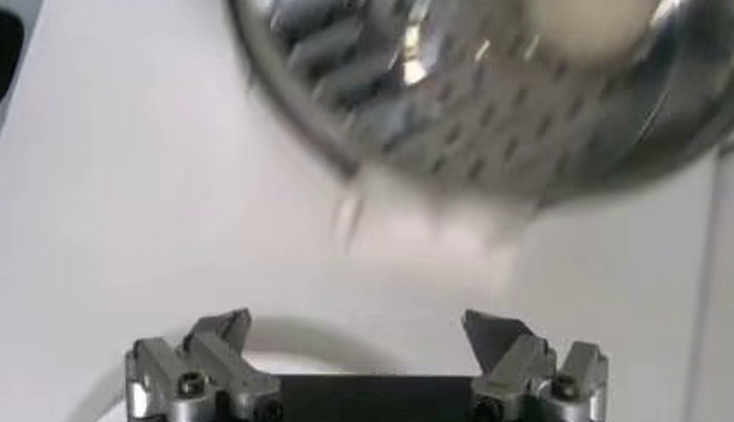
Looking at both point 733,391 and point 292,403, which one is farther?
point 733,391

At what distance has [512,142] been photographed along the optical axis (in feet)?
1.07

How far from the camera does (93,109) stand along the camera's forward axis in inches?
16.72

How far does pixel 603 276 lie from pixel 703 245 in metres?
0.10

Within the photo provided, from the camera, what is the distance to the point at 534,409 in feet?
0.54

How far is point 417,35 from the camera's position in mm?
325

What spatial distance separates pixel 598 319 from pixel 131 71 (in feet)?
1.45

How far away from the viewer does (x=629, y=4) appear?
0.33 metres

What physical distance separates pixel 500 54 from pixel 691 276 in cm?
32.9

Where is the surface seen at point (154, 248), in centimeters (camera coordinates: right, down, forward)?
(-16.3, 2.9, 42.5)

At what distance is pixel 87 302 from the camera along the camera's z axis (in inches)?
16.19

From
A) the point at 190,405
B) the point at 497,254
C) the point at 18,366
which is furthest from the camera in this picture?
the point at 497,254

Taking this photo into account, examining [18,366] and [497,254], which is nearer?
[18,366]

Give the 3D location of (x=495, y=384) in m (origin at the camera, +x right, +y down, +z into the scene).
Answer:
(0.035, 0.048, 0.159)

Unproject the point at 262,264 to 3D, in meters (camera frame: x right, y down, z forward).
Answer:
(-0.082, 0.041, 0.440)

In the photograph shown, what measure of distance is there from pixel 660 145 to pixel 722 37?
0.07 meters

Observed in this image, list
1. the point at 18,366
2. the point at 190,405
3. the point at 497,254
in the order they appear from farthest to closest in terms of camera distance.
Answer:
the point at 497,254 → the point at 18,366 → the point at 190,405

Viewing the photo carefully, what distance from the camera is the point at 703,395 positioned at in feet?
1.67

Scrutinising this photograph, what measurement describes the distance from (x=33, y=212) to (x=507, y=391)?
387 mm

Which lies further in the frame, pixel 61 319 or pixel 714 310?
pixel 714 310

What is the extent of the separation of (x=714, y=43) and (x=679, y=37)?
0.02 metres

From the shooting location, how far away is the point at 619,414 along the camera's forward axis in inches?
19.48

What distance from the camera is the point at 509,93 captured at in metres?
0.33
